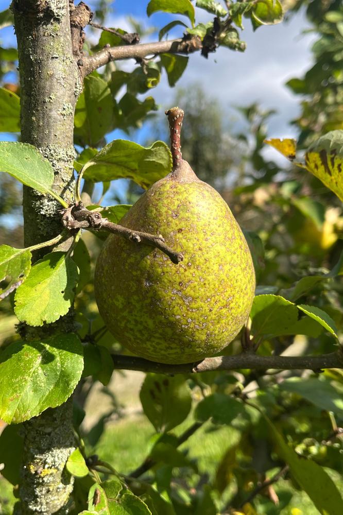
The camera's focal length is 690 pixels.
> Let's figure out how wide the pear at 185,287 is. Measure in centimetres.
Approximately 6.4 centimetres.
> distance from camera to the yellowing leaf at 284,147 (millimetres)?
Approximately 371 millimetres.
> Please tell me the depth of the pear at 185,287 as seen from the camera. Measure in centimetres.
Approximately 27.7 centimetres.
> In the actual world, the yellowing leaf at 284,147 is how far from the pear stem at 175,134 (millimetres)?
Approximately 96 millimetres.
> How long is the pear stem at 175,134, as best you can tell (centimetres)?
Approximately 2.6 centimetres.
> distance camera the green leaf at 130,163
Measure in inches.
Approximately 12.3 inches.
